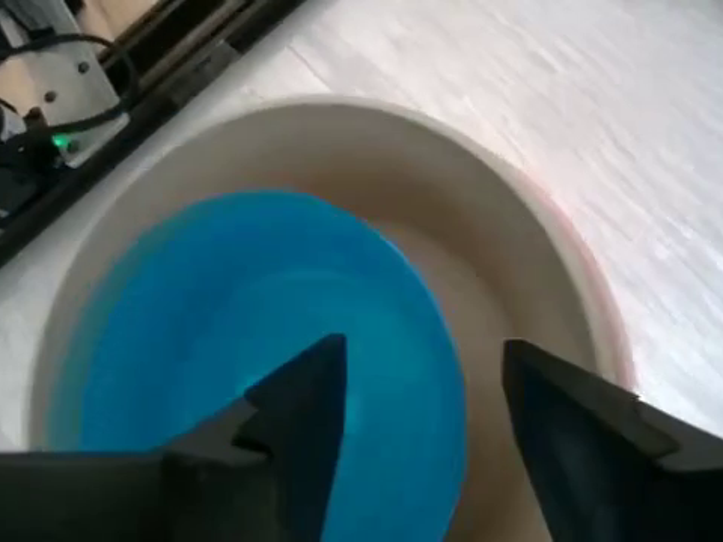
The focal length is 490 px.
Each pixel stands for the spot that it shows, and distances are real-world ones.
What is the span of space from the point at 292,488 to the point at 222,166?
125 millimetres

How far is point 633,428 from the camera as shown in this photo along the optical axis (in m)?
0.063

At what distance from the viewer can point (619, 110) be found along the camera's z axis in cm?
23.5

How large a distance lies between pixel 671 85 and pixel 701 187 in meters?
0.057

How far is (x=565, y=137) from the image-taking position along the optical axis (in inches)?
9.46

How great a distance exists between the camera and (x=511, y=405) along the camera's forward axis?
0.097 m

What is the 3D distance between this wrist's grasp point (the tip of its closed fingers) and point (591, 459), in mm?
45

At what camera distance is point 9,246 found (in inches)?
13.62

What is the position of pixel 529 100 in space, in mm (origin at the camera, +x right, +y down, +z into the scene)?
(89, -90, 254)

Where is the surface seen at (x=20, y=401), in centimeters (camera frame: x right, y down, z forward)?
(-21.2, 8.1, 30.9)

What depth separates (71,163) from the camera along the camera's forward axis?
330 mm

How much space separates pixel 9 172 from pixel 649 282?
0.366m

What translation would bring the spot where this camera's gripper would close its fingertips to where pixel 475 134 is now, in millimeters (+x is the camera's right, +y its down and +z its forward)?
(46, -92, 150)

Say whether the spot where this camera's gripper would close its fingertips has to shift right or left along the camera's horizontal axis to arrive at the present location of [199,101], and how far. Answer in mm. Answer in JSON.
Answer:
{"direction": "left", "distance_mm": 126}

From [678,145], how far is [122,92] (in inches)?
13.24

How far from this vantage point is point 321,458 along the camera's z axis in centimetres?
8.2

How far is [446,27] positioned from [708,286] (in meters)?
0.200

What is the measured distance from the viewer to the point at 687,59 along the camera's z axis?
0.231 metres

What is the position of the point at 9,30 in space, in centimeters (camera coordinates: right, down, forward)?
(-24.0, -16.4, 34.1)

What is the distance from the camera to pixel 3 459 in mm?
35

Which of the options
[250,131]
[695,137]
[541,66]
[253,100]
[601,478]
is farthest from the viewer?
[253,100]

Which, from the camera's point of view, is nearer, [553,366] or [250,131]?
[553,366]

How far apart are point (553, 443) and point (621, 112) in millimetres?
211

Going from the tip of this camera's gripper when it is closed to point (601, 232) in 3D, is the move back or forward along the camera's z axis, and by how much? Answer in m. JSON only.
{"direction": "forward", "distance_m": 0.111}

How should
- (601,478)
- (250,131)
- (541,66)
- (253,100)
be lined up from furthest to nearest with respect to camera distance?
1. (253,100)
2. (541,66)
3. (250,131)
4. (601,478)

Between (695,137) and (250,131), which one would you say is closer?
(250,131)
